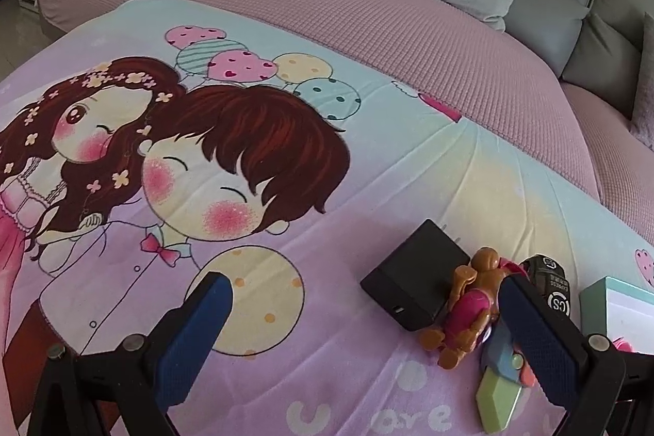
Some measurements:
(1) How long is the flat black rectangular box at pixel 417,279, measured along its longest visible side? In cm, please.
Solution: 5.6 centimeters.
